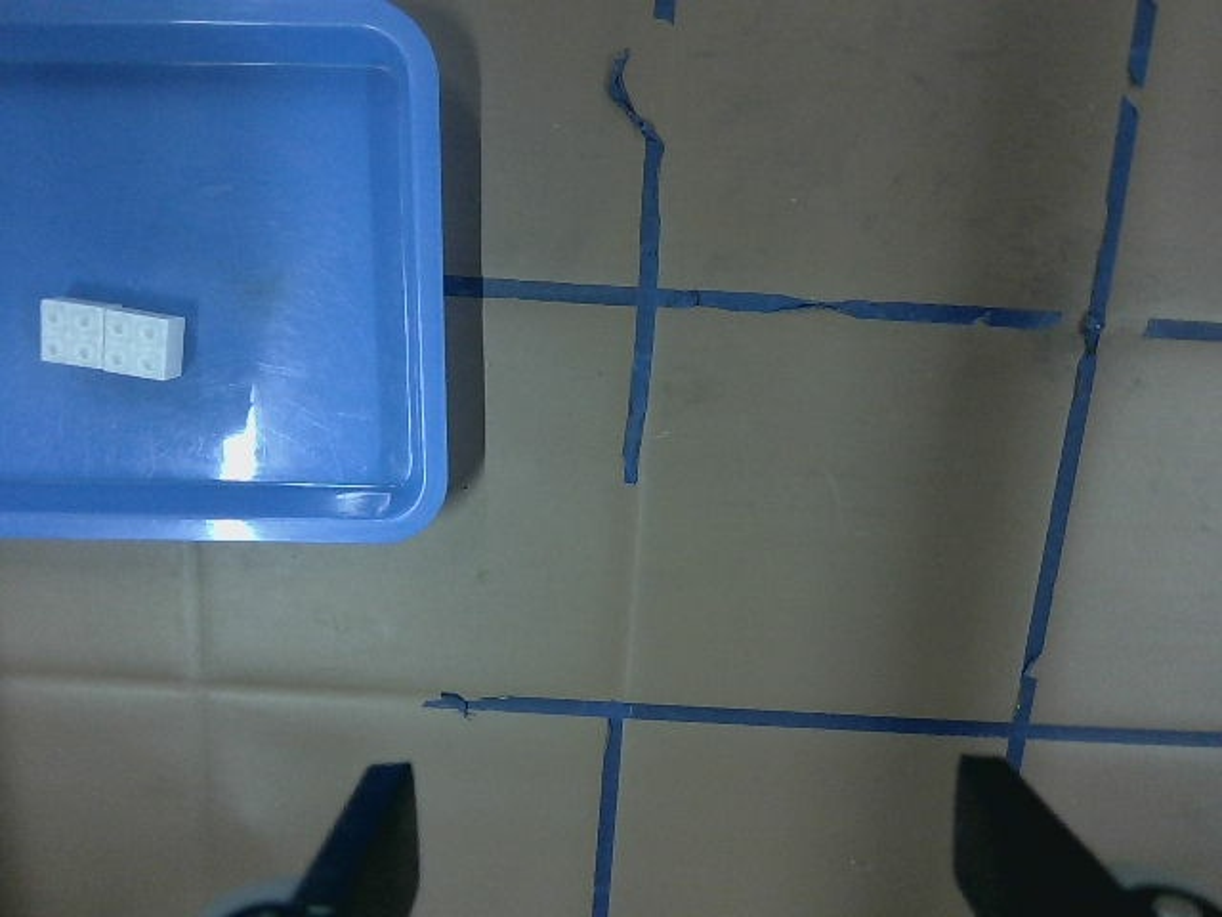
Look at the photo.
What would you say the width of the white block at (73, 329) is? 32 mm
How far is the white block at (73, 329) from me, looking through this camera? 451 mm
